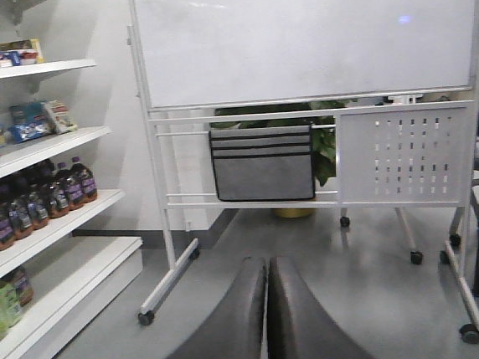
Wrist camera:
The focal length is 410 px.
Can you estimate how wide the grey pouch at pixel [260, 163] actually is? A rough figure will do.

0.4 meters.

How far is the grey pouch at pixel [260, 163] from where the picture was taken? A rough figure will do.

1.6 meters.

